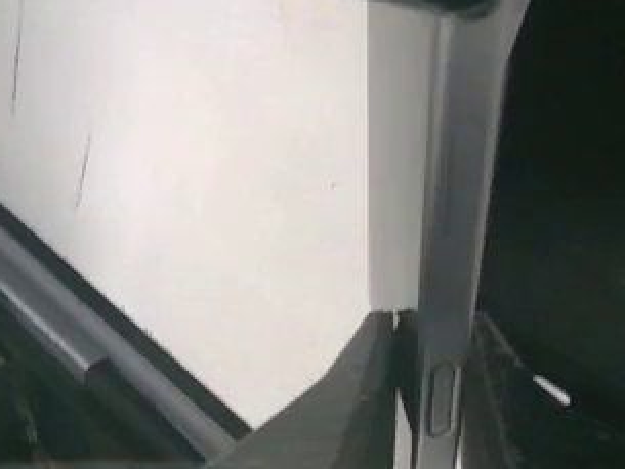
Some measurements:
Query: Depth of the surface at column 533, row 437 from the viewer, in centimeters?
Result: 8.5 centimeters
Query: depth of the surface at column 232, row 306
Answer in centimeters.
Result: 26.7 centimeters
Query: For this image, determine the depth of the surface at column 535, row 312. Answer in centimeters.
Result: 18.9 centimeters
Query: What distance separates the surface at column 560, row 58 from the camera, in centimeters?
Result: 16.5 centimeters
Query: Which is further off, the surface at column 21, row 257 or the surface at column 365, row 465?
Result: the surface at column 21, row 257
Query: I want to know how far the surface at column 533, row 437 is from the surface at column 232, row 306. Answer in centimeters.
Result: 18.8 centimeters
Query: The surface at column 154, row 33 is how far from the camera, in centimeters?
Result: 25.1 centimeters
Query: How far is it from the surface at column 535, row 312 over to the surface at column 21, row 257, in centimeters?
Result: 23.1 centimeters
